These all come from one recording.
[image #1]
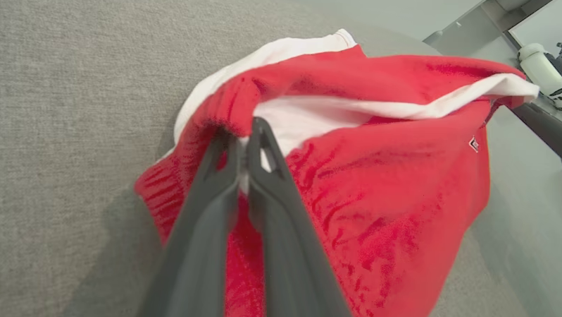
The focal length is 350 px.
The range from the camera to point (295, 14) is 345 millimetres.
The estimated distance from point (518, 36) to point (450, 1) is 3153 millimetres.
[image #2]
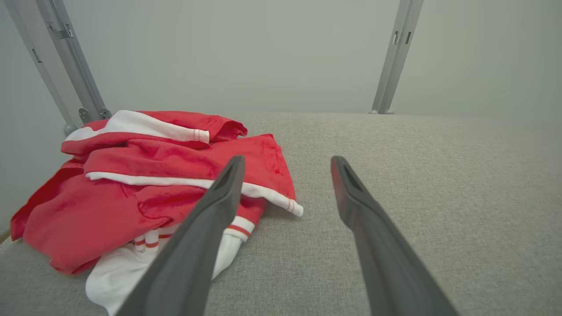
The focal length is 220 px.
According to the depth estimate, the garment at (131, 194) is 183 millimetres from the camera.
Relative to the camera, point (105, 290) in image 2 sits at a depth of 150 millimetres.
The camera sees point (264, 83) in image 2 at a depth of 728 millimetres.
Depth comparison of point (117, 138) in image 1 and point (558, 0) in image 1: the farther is point (558, 0) in image 1.
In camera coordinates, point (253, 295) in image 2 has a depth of 173 millimetres.
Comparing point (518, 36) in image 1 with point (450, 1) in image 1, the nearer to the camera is point (450, 1) in image 1.
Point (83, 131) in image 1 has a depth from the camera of 146 millimetres.
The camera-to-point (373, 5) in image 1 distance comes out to 953 millimetres.
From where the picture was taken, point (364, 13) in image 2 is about 619 millimetres away.
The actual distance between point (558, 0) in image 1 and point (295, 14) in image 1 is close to 4170 millimetres.
